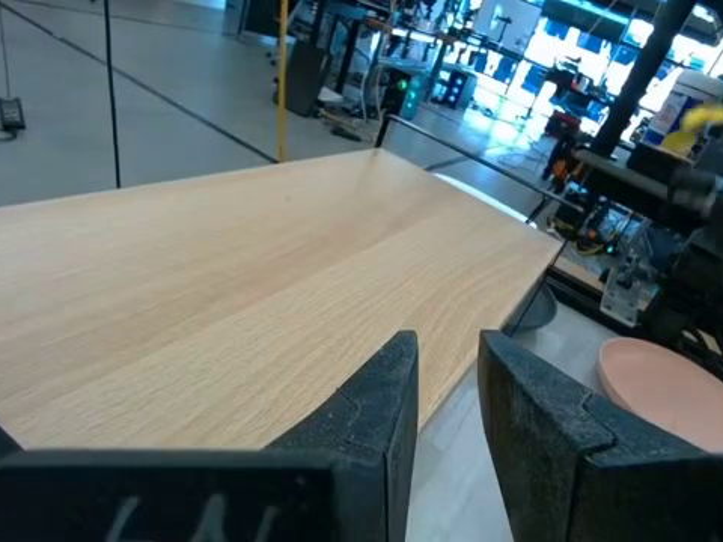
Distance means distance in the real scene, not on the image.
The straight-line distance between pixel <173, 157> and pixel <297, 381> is two hundred seventy-four centimetres.
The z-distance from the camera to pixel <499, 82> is four hundred forty-two centimetres.
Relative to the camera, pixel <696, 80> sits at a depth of ninety-two centimetres.
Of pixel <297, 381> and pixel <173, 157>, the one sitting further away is pixel <173, 157>.
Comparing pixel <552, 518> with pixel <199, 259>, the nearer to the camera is pixel <552, 518>.
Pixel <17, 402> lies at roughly fifteen centimetres from the camera.
